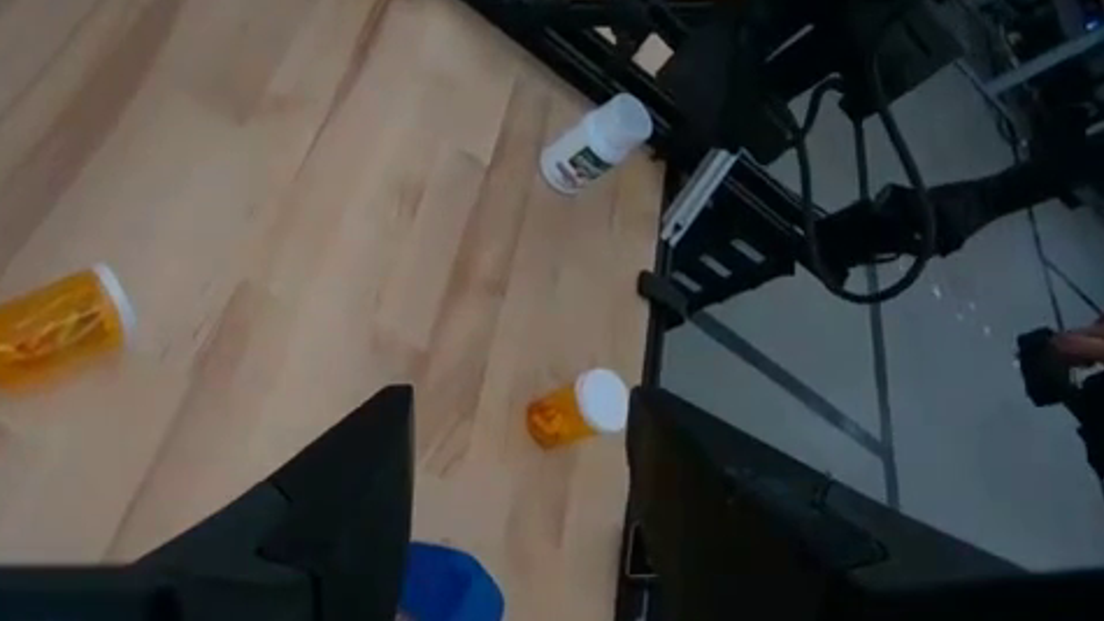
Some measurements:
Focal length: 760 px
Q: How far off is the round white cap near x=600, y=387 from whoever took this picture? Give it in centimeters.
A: The depth is 52.4 cm.
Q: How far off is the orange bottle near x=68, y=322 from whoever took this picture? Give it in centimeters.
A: The depth is 37.3 cm.
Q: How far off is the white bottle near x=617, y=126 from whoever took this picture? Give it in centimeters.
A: The depth is 61.6 cm.
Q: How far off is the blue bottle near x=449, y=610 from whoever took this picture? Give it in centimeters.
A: The depth is 37.3 cm.
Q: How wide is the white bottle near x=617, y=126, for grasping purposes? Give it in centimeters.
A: 4.7 cm
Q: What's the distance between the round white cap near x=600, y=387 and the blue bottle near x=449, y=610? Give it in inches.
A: Estimated: 8.1 in.
